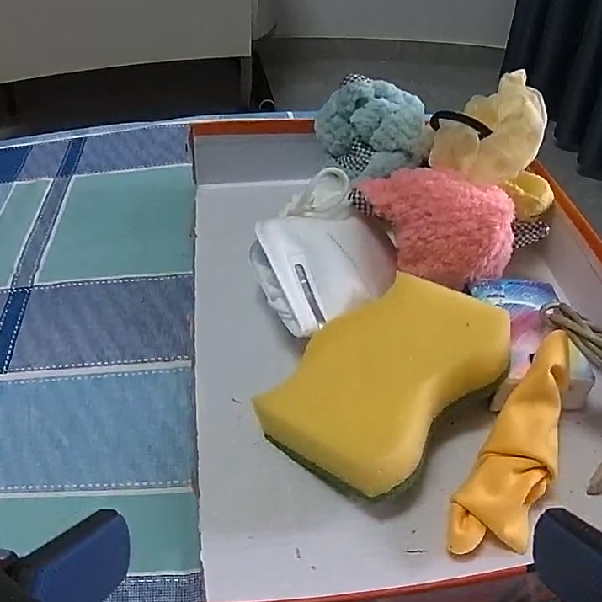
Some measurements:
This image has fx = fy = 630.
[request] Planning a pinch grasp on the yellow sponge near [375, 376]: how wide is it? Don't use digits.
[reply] fifty-seven millimetres
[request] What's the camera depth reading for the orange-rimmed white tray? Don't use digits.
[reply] two hundred twenty-one millimetres
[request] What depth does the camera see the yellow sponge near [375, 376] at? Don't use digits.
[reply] two hundred thirty-four millimetres
